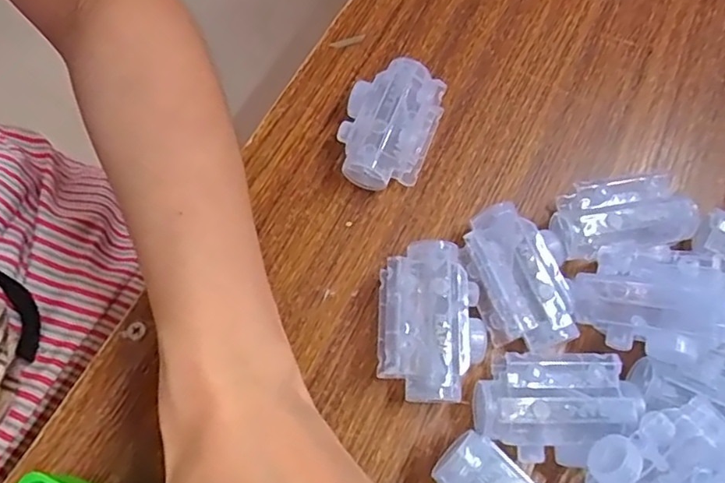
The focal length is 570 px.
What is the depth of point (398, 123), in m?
0.28
